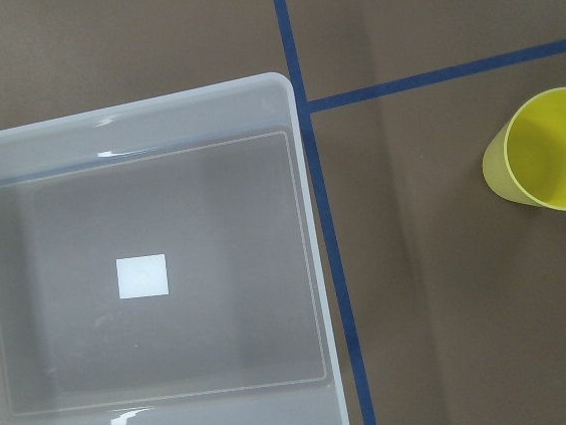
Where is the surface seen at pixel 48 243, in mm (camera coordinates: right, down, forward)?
(-210, 28, 414)

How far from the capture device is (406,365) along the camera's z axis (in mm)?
377

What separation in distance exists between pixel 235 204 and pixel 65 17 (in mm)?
232

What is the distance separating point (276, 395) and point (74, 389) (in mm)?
180

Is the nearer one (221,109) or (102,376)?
(221,109)

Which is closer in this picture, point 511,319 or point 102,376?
point 511,319

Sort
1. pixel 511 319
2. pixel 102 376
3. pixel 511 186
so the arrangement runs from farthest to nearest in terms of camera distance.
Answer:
1. pixel 102 376
2. pixel 511 319
3. pixel 511 186

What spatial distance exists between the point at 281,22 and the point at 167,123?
136mm

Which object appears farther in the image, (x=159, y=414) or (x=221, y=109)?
(x=159, y=414)

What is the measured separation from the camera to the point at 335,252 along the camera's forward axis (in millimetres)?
386

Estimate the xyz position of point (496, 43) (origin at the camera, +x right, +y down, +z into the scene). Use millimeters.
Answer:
(170, -135, 377)

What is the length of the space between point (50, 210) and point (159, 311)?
135mm

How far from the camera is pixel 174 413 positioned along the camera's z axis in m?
0.387

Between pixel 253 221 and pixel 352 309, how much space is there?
0.109 m

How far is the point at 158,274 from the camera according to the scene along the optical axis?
400 millimetres

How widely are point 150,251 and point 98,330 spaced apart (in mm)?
84

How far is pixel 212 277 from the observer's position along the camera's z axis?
1.296ft

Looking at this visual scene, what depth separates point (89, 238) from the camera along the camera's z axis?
0.409 m

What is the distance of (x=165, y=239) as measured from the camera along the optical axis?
0.400 metres

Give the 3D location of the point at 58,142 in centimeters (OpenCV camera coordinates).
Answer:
(-16.8, -5.3, 34.6)

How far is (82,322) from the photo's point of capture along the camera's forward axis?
0.408m

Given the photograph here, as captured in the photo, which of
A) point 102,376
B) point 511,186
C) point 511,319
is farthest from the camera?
point 102,376

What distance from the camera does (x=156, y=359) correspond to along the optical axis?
399 millimetres
